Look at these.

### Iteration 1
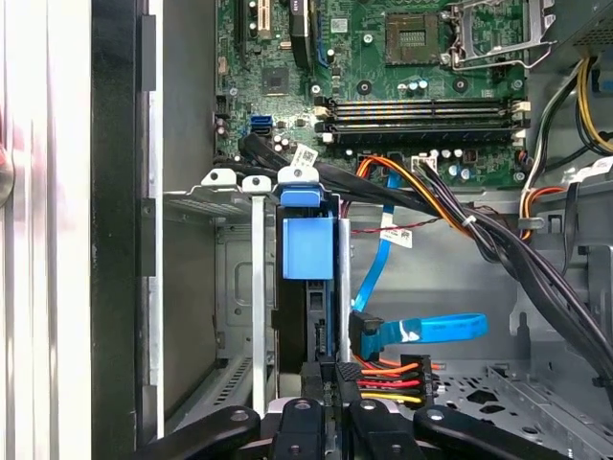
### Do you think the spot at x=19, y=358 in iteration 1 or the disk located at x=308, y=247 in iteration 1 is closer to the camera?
The disk located at x=308, y=247 in iteration 1 is nearer.

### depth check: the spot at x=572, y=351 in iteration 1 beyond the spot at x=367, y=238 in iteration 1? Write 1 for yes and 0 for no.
0


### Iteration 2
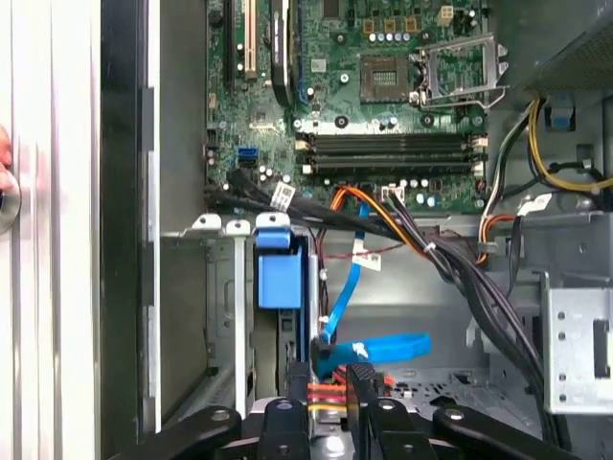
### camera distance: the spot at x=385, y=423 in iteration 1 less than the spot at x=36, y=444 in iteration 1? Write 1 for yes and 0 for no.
1

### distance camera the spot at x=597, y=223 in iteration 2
It's about 19.7 cm away.

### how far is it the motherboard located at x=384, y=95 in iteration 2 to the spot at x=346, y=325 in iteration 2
My estimate is 20.9 cm.

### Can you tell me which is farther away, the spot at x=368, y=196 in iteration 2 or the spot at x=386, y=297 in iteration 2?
The spot at x=386, y=297 in iteration 2, by depth.

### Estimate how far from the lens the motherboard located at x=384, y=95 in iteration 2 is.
Maybe 33.4 cm.

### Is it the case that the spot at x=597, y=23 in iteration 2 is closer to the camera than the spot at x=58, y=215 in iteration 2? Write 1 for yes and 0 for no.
1

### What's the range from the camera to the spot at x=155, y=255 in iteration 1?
Maybe 15.6 cm.

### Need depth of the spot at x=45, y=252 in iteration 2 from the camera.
I'd estimate 36.7 cm.

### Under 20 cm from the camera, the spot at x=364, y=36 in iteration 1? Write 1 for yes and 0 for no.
0

